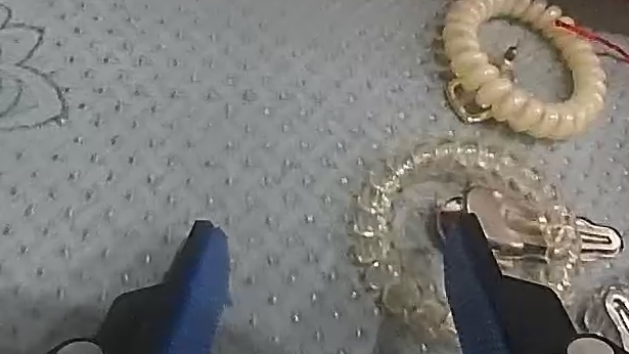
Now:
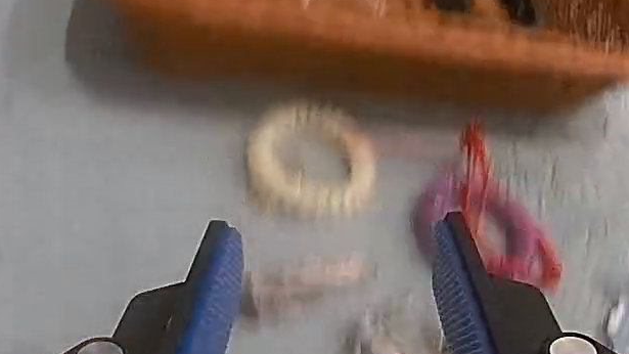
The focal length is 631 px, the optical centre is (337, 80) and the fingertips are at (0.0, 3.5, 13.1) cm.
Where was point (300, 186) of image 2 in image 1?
[516, 84]
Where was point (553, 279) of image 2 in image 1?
out of view
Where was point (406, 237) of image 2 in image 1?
out of view
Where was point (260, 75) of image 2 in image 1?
out of view
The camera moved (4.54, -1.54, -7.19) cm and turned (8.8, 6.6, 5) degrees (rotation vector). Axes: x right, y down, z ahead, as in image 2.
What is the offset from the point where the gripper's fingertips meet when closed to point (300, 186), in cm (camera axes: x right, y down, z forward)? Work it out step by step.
Same point in image 1: (516, 84)
Lens distortion: small
Corrected for the turn = (516, 84) rotated by (-8.8, -6.6, -5) degrees = (445, 168)
Disparity in x = 445 - 300 = 145 px
Pixels from centre = 445 - 337 = 108 px
Depth = (focal length · move right - pixels from centre · move ahead) / disparity = (631 · 4.54 - 108 · (-7.19)) / 145 = (2864.74 - (-776.52)) / 145 = 3641.26 / 145 = 25.1 cm
Right of the camera = (x - centre x) · depth / focal length = (300 - 337) · 25.1 / 631 = -1.5 cm
Down from the camera = (y - centre y) · depth / focal length = (186 - 80) · 25.1 / 631 = 4.2 cm
From the fingertips = (right, down, depth) - fingertips = (-1.5, 4.2, 25.1) - (0.0, 3.5, 13.1) = (-1.5, 0.7, 12.0) cm
Between the fingers? no
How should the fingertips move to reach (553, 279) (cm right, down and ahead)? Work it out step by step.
Same point in image 1: out of view, so can't triangulate
Depth by eye ≈ 24.1 cm
Right of the camera ≈ 8.9 cm
Down from the camera ≈ 8.3 cm
From the fingertips = (right, down, depth) - fingertips = (8.9, 8.3, 24.1) - (0.0, 3.5, 13.1) = (8.9, 4.8, 11.0) cm
Between the fingers? no
